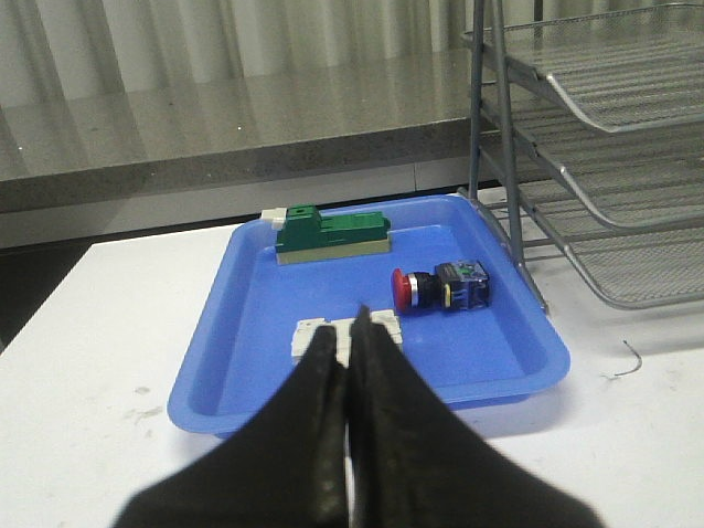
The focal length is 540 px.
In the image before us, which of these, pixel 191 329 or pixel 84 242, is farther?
pixel 84 242

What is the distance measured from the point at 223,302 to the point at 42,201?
348 millimetres

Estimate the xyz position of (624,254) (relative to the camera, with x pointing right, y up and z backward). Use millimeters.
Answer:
(248, 9, -496)

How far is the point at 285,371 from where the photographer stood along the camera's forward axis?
41.2cm

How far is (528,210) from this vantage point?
44.9cm

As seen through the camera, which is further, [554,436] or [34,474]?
[34,474]

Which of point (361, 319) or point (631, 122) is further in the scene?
point (631, 122)

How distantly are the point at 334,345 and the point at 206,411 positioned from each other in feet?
0.942

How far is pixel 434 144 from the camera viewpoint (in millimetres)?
664

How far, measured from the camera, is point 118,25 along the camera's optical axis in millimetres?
1118

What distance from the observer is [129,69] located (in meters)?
1.159

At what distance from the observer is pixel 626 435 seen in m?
0.324

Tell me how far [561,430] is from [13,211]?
65.9 cm

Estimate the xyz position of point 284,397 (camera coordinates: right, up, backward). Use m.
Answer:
(-0.011, -0.022, -0.089)

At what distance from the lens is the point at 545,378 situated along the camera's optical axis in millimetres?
336

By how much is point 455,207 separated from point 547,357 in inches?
10.42

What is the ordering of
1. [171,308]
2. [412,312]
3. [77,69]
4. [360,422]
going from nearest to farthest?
1. [360,422]
2. [412,312]
3. [171,308]
4. [77,69]

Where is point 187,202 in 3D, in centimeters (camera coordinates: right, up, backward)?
(-20.8, 7.7, -68.2)

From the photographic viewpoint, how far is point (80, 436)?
0.384 metres

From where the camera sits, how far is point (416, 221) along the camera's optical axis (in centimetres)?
60.6

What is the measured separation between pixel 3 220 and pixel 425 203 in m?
0.519

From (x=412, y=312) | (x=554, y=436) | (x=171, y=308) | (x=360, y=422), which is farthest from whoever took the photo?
(x=171, y=308)

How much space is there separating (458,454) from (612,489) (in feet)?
0.902
